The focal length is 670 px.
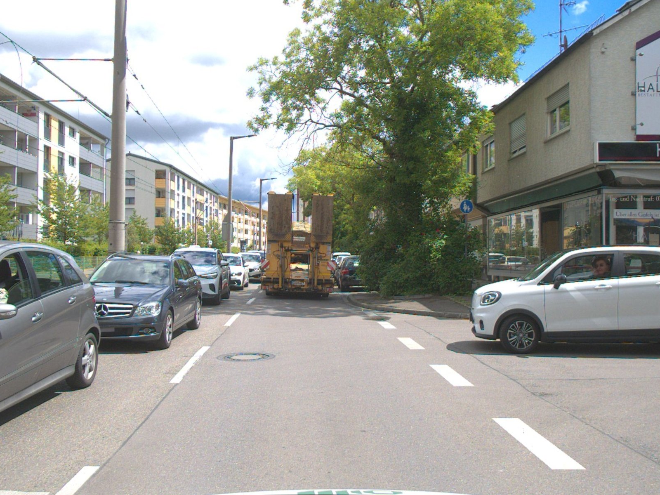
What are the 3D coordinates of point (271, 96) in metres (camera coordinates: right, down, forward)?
(-2.09, -5.10, 23.56)

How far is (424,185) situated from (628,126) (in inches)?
235

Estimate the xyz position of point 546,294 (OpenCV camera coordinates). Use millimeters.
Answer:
(3278, 674, 10155)

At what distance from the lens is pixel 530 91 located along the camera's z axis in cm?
2161

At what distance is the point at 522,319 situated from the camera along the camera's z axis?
1019cm

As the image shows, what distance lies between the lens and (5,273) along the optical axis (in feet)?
20.3

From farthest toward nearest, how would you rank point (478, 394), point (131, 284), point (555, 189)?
point (555, 189) → point (131, 284) → point (478, 394)

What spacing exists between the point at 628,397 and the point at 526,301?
309cm

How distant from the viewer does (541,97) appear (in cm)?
2050

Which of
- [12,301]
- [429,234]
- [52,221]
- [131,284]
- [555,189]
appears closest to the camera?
[12,301]

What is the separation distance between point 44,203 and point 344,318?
48557 mm

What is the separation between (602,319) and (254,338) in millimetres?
6071

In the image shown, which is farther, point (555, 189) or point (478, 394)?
point (555, 189)

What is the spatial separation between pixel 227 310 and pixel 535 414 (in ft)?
42.4

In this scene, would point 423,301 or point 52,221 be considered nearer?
point 423,301

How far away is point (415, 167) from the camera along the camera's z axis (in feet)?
69.5

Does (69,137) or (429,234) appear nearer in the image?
(429,234)

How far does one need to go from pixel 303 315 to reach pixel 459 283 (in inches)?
229

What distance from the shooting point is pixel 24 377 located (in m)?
5.90

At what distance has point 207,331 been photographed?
43.8ft

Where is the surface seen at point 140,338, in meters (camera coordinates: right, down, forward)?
(-2.88, 1.32, 10.08)

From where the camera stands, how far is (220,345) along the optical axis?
11393mm

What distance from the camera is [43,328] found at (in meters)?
6.19
